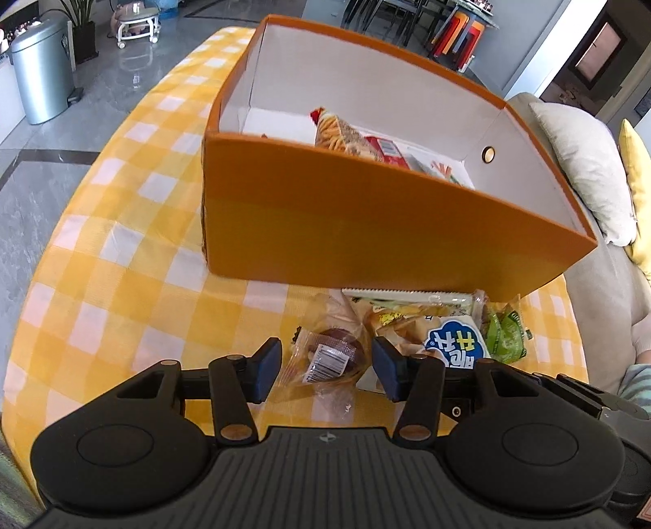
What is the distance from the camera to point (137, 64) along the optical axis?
0.940m

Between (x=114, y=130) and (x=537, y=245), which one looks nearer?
(x=537, y=245)

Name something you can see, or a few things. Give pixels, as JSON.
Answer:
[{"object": "clear-wrapped brown pastry", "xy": [331, 358]}]

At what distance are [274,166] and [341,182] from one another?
3.0 centimetres

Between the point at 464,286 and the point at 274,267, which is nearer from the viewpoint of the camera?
the point at 274,267

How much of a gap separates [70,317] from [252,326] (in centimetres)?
13.0

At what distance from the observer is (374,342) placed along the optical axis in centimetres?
13.4

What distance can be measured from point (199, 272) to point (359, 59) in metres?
0.248

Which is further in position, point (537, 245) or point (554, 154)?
point (554, 154)

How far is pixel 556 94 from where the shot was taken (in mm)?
2151

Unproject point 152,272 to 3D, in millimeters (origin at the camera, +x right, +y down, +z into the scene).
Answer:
(-119, 0, 182)

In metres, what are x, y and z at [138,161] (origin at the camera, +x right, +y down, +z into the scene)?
(-0.168, -0.098, 0.217)

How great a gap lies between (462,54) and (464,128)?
262.8cm

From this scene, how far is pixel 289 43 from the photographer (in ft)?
0.750

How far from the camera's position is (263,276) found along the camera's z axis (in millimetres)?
198

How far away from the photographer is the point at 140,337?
0.526 feet

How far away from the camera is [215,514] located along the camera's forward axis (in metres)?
0.036

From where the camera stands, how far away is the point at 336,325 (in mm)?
155
